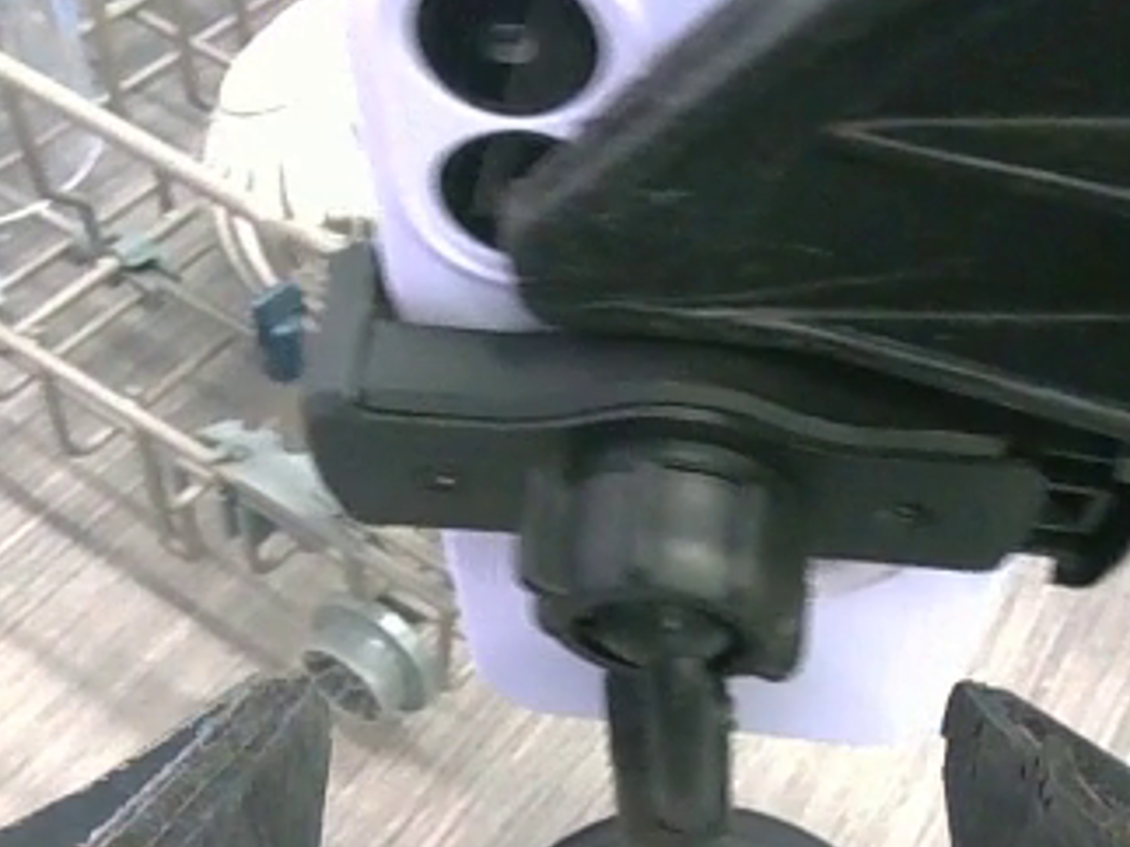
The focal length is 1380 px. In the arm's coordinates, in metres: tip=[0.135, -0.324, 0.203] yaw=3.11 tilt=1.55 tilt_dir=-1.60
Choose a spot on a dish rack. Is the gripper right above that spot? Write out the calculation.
Dish rack: pixel (141, 288)
Spot straight below the gripper: (637, 718)
Offset right in the image ~ -0.116 m
Offset up in the image ~ 0.205 m
Image right, in the arm's axes = (cos(yaw), sin(yaw)) = (cos(3.11), sin(3.11)) = (-1.000, 0.032)
Image up, in the arm's axes = (-sin(yaw), cos(yaw)) = (-0.032, -1.000)
Move = offset right * image right + offset up * image up = -0.116 * (-1.000, 0.032) + 0.205 * (-0.032, -1.000) = (0.109, -0.209) m
Target = tip + move = (0.135, -0.324) + (0.109, -0.209) = (0.244, -0.533) m
Length of the move = sqrt(0.109**2 + (-0.209)**2) = 0.236 m
Lined up (within 0.02 m)? 0.236 >= 0.02, so no
